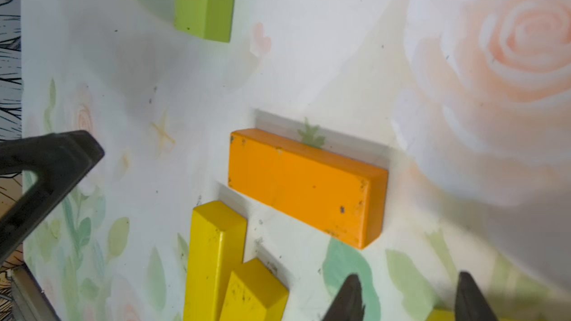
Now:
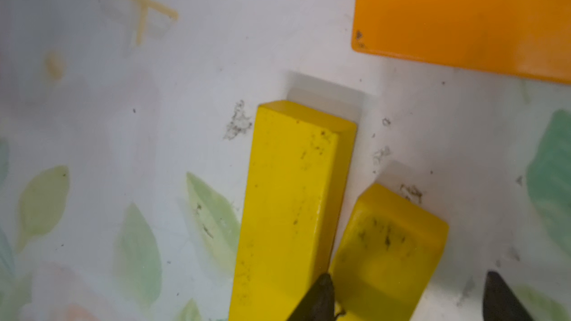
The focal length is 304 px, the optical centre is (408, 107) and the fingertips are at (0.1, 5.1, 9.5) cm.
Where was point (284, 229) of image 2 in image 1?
[202, 280]
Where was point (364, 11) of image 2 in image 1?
[231, 167]
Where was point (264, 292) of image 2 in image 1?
[197, 316]
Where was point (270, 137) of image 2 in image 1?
[196, 227]
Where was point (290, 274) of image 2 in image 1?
[207, 307]
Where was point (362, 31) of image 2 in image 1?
[231, 178]
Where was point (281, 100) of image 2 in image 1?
[215, 200]
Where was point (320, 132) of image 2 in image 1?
[215, 229]
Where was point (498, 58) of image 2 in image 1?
[282, 205]
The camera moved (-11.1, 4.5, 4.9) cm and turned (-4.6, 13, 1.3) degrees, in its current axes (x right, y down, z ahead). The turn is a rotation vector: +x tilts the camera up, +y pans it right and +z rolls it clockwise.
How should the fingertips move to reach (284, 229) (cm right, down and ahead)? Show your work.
Match in image 1: (202, 280)
Lens distortion: small
With the camera's turn undone = (202, 280) rotated by (4.6, -13, -1.3) degrees = (100, 287)
Parallax in x = 100 - 284 = -184 px
Pixels from centre = 100 - 408 = -308 px
Depth = (focal length * move right - pixels from centre * move ahead) / parallax = (304 * (-11.1) - (-308) * 4.9) / (-184) = (-3374.4 - (-1509.2)) / (-184) = -1865.2 / (-184) = 10.1 cm
Right of the camera ≈ -4.1 cm
Down from the camera ≈ 3.8 cm
Offset = (right, down, depth) - fingertips = (-4.1, 3.8, 10.1) - (0.1, 5.1, 9.5) = (-4.2, -1.3, 0.6) cm
Between the fingers? maybe
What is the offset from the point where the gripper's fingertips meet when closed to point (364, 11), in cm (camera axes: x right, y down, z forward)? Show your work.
Match in image 1: (231, 167)
Lens distortion: small
With the camera's turn undone = (231, 167) rotated by (4.6, -13, -1.3) degrees = (128, 156)
Parallax in x = 128 - 364 = -236 px
Pixels from centre = 128 - 408 = -280 px
Depth = (focal length * move right - pixels from centre * move ahead) / parallax = (304 * (-11.1) - (-280) * 4.9) / (-236) = (-3374.4 - (-1372)) / (-236) = -2002.4 / (-236) = 8.5 cm
Right of the camera ≈ -1.2 cm
Down from the camera ≈ -2.5 cm
Offset = (right, down, depth) - fingertips = (-1.2, -2.5, 8.5) - (0.1, 5.1, 9.5) = (-1.3, -7.6, -1.0) cm
Between the fingers? no
